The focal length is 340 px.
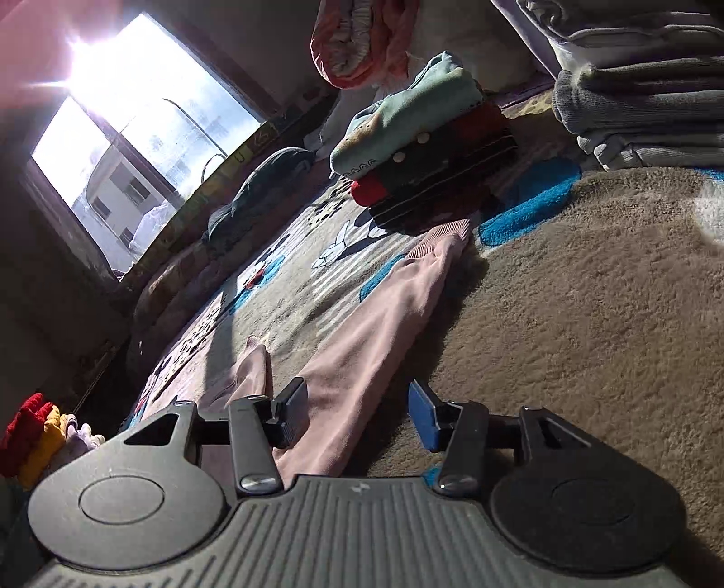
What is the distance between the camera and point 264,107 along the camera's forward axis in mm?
1498

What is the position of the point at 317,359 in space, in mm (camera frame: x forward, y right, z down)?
(246, -30, 40)

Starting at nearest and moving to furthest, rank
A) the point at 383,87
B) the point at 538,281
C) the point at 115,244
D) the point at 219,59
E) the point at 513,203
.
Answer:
the point at 538,281 < the point at 513,203 < the point at 383,87 < the point at 219,59 < the point at 115,244

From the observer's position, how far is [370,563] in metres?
0.04

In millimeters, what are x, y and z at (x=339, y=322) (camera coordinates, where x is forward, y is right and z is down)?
(309, -18, 15)

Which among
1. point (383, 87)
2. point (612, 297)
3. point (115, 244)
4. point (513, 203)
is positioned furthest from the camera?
point (115, 244)

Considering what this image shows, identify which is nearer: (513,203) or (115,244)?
(513,203)

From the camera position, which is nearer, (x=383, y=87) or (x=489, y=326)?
(x=489, y=326)

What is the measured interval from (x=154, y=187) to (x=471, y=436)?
2068 mm

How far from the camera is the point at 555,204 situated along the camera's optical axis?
0.635 feet

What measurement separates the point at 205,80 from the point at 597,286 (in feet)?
6.67

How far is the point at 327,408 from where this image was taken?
0.21 m

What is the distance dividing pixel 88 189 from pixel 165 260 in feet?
2.42

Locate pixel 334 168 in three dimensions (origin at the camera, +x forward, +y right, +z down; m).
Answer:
(0.359, -0.027, -0.156)

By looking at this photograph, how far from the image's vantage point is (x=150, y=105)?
138.7 cm

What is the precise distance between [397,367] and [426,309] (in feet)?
0.13

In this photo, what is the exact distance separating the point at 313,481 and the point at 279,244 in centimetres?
91.2

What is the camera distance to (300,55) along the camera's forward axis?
1.40m

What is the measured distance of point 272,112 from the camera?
1.51m

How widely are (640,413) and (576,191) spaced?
15.7 cm

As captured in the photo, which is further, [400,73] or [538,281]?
[400,73]

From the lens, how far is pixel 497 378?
146mm

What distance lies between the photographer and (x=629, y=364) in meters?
0.10
